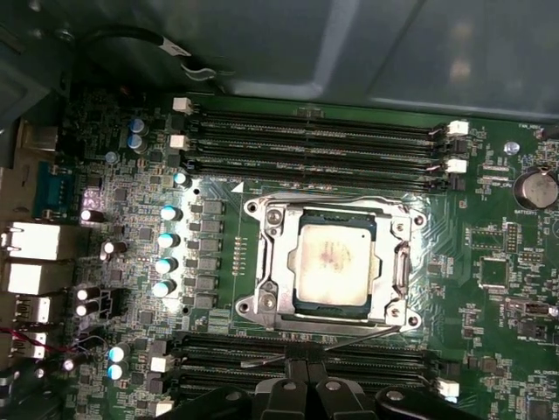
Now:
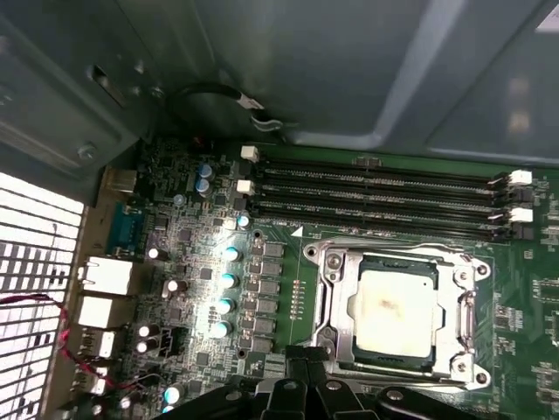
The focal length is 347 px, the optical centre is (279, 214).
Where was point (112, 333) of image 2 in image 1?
[47, 299]
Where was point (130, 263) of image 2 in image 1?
[58, 227]
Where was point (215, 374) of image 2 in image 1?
[160, 331]
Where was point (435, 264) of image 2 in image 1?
[374, 216]
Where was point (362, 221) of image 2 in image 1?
[302, 175]
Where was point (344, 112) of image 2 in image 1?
[279, 59]
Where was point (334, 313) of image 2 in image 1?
[275, 268]
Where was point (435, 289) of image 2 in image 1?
[373, 240]
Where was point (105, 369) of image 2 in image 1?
[44, 334]
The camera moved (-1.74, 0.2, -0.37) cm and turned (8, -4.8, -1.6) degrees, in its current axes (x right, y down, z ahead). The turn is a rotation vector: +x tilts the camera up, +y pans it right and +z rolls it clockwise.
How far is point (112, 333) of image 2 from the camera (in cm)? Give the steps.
In image 1: (47, 299)
Lens distortion: small
Corrected for the turn = (47, 299) rotated by (-8, 4.8, 1.6) degrees = (75, 340)
Disparity in x = 75 - 112 = -37 px
Pixels from centre = 75 - 279 = -204 px
Depth = (focal length * move right - pixels from centre * move ahead) / disparity = (347 * (-1.74) - (-204) * (-0.37)) / (-37) = (-603.78 - 75.48) / (-37) = -679.26 / (-37) = 18.4 cm
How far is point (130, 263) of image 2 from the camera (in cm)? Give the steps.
In image 1: (58, 227)
Lens distortion: small
Corrected for the turn = (58, 227) rotated by (-8, 4.8, 1.6) degrees = (93, 269)
Disparity in x = 93 - 130 = -37 px
Pixels from centre = 93 - 279 = -186 px
Depth = (focal length * move right - pixels from centre * move ahead) / disparity = (347 * (-1.74) - (-186) * (-0.37)) / (-37) = (-603.78 - 68.82) / (-37) = -672.6 / (-37) = 18.2 cm
